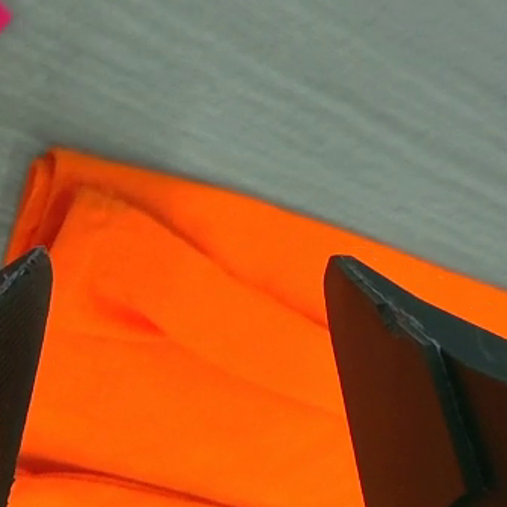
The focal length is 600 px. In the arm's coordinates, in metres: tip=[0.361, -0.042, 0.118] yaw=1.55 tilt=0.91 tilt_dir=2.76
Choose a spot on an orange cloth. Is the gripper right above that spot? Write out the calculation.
Orange cloth: at (185, 426)
Spot straight below the gripper: (108, 231)
Error right in the picture: about 0.042 m
Error up in the picture: about -0.091 m
Picture right, in the arm's axes = (cos(yaw), sin(yaw)) = (cos(1.55), sin(1.55)) = (0.021, 1.000)
Picture up, in the arm's axes = (-sin(yaw), cos(yaw)) = (-1.000, 0.021)
Move = error right * picture right + error up * picture up = 0.042 * (0.021, 1.000) + (-0.091) * (-1.000, 0.021) = (0.092, 0.040) m
New position = tip + move = (0.361, -0.042) + (0.092, 0.040) = (0.453, -0.002) m
Distance to move = sqrt(0.092^2 + 0.040^2) = 0.100 m
Lined up (within 0.02 m)? 0.100 >= 0.02, so no
